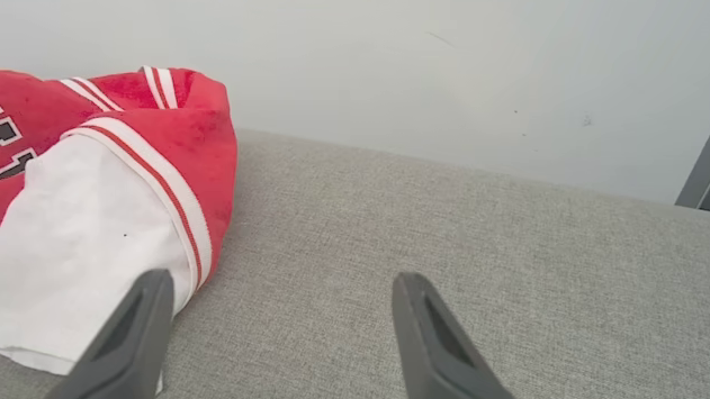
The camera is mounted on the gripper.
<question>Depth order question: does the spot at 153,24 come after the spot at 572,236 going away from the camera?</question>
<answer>yes</answer>
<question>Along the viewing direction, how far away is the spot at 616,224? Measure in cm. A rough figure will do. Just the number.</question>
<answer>36</answer>
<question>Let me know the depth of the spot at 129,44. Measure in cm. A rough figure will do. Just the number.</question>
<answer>60</answer>
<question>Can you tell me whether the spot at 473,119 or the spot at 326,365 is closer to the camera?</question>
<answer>spot at 326,365</answer>
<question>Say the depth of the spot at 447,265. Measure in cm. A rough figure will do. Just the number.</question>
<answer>31</answer>
